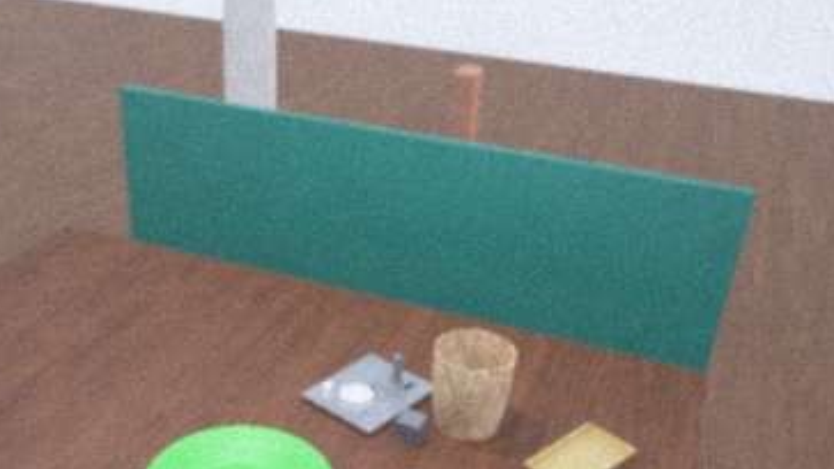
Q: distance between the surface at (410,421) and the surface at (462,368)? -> 92 millimeters
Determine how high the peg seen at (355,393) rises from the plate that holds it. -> 14 millimeters
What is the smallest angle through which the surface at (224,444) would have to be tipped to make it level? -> 25°
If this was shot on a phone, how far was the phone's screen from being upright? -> 24°
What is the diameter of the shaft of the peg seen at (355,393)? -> 40 millimeters
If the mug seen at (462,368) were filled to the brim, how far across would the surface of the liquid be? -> 92 millimeters
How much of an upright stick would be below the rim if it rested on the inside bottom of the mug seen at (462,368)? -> 101 millimeters
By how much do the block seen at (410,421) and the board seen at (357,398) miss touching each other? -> 14 millimeters
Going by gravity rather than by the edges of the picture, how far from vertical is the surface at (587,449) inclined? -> 89°
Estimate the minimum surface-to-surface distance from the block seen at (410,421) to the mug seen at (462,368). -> 17 millimeters
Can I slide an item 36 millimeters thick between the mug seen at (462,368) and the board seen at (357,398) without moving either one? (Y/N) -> N
